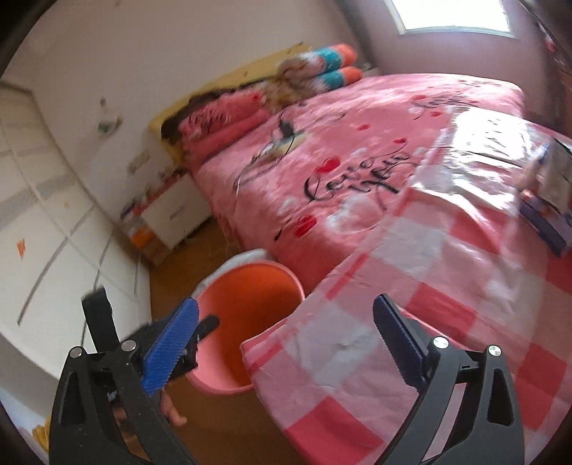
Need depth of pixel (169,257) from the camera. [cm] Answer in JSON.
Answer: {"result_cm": 159.4}
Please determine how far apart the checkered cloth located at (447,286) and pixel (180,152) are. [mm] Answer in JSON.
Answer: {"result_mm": 1893}
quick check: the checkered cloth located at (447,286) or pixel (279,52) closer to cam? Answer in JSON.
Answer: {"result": "checkered cloth located at (447,286)"}
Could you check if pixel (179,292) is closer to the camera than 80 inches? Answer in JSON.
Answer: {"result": true}
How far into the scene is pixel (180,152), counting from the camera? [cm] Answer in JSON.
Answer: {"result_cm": 156.1}
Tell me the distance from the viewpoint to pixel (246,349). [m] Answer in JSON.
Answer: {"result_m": 0.179}
